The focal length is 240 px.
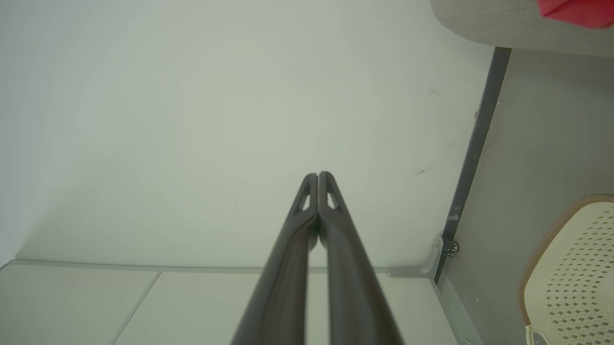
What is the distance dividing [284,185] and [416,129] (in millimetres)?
470

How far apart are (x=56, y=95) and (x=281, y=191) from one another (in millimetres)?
780

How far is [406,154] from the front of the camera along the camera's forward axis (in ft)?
2.563

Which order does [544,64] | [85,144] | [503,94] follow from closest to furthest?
[544,64] → [503,94] → [85,144]

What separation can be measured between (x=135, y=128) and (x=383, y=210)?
0.893m

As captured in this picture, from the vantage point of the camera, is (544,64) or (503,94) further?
(503,94)

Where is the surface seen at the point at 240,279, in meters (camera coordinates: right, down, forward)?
(-0.294, 0.386, 1.036)

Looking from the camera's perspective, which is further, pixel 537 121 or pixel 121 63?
pixel 121 63

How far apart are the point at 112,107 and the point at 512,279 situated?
1.282 m

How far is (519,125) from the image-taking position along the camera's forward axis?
1.968ft

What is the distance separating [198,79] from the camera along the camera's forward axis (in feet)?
2.213

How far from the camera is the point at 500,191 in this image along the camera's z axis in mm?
676

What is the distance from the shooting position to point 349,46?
25.09 inches

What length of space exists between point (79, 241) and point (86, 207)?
212 millimetres

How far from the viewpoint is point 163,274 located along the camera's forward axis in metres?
1.080

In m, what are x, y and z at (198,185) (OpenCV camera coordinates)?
(-0.388, -0.020, 0.848)

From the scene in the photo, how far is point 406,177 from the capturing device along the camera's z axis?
820 millimetres

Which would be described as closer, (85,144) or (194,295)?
(85,144)

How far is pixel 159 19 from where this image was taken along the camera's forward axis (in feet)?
1.971

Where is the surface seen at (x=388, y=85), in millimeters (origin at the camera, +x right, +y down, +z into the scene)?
(236, -307, 685)

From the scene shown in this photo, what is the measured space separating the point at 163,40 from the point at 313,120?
461 mm

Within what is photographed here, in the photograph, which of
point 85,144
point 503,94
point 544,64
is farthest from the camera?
point 85,144

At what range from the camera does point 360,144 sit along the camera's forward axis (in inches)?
30.21
